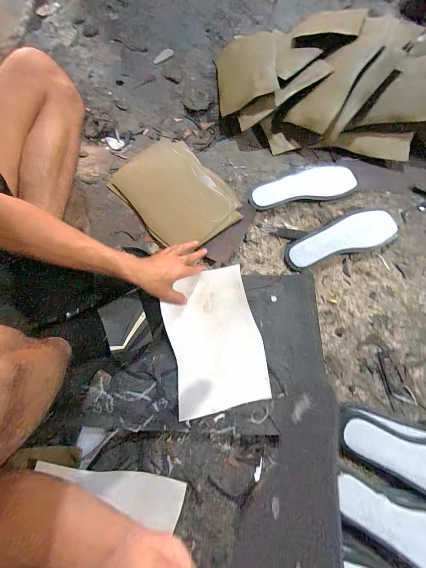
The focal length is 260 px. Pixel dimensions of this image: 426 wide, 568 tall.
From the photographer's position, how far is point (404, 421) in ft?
1.611

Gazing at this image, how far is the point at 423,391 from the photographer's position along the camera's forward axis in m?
0.495

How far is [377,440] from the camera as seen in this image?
468 mm

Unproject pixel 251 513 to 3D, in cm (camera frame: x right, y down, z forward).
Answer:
(6.8, 37.0, 48.4)

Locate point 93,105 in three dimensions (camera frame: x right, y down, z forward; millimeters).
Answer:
(-361, -549, 721)

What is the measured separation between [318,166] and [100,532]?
0.709m

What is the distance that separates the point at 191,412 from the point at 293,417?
0.607 feet

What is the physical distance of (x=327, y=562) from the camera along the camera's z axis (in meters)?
0.432

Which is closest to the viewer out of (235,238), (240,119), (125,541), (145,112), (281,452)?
(125,541)

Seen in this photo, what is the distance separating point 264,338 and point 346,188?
378mm

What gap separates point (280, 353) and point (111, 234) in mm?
458

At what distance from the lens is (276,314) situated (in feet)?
1.780

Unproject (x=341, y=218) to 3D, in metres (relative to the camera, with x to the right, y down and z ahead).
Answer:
(0.293, -0.155, 0.551)

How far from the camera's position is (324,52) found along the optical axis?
1.907 feet

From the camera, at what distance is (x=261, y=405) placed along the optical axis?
50.3 cm

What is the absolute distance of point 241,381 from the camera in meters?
0.520

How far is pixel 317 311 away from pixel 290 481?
11.65 inches

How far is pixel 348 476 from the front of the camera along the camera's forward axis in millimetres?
465

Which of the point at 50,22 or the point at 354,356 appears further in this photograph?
the point at 50,22

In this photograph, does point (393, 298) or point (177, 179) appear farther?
point (177, 179)

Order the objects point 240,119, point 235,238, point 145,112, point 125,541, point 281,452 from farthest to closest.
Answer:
point 145,112
point 240,119
point 235,238
point 281,452
point 125,541

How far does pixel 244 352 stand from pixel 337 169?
461 mm
